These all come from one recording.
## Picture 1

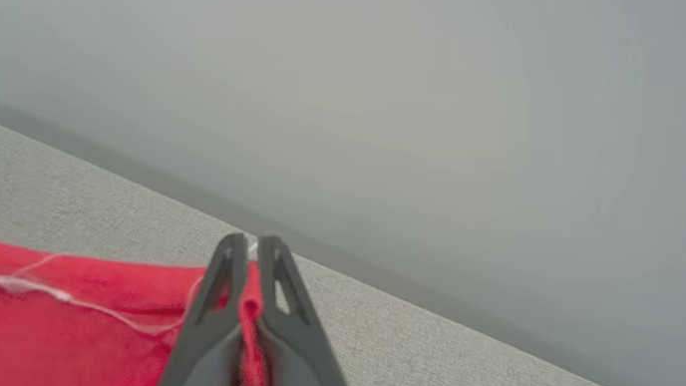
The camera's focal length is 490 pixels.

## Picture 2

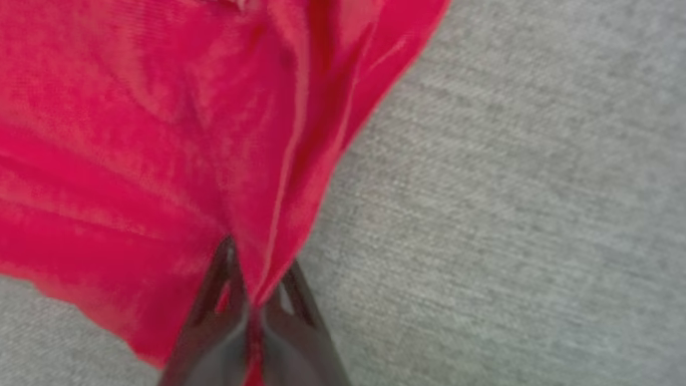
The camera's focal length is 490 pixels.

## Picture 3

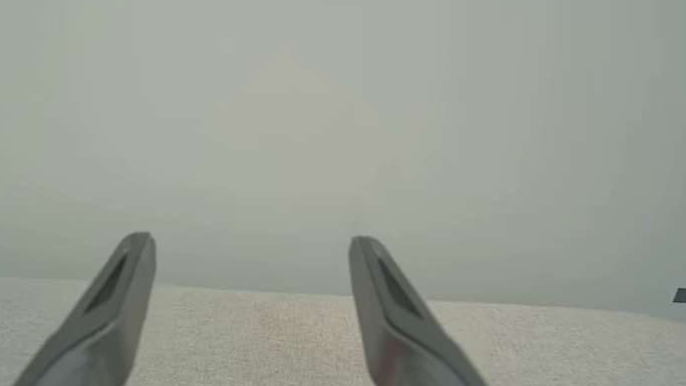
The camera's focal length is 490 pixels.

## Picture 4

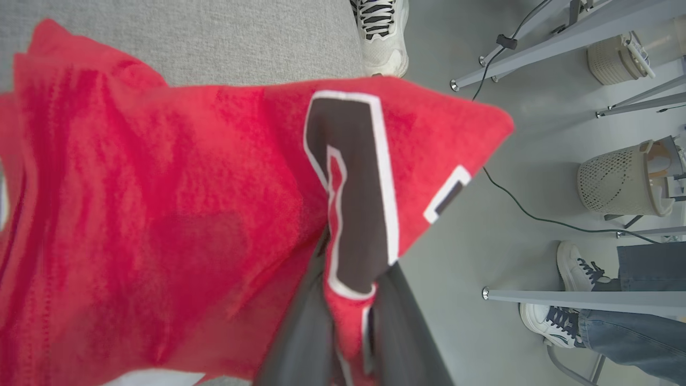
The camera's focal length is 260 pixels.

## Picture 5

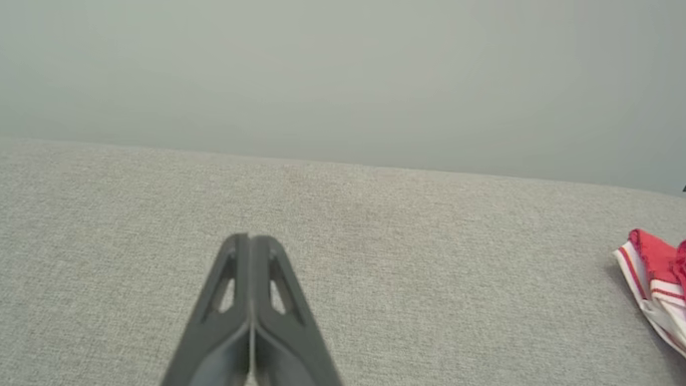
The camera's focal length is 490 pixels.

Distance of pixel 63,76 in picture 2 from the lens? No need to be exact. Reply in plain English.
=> Depth: 81 mm.
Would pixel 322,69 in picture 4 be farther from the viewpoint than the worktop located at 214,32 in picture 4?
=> yep
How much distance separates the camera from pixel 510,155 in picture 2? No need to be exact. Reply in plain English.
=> Around 92 mm.
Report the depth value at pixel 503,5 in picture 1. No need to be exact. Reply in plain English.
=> It's 354 mm away.
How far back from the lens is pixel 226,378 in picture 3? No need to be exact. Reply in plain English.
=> 315 mm or so.
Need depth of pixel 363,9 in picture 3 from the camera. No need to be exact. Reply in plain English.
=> The depth is 500 mm.
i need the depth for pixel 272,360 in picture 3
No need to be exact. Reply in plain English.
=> 341 mm or so.
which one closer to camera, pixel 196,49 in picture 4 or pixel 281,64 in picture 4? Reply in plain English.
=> Pixel 196,49 in picture 4 is nearer.
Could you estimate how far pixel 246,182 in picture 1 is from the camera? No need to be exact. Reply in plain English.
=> About 522 mm.
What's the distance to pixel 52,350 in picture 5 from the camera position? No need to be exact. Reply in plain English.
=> 223 mm, roughly.
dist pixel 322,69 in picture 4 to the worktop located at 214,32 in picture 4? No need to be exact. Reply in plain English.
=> The distance is about 92 mm.
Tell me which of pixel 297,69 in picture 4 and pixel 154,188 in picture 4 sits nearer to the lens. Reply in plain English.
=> Pixel 154,188 in picture 4.
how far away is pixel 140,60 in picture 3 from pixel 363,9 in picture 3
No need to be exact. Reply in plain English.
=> I get 238 mm.
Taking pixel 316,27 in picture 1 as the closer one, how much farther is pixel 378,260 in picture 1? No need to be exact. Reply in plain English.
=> My estimate is 135 mm.
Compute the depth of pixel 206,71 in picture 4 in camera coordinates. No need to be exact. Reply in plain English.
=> About 175 mm.
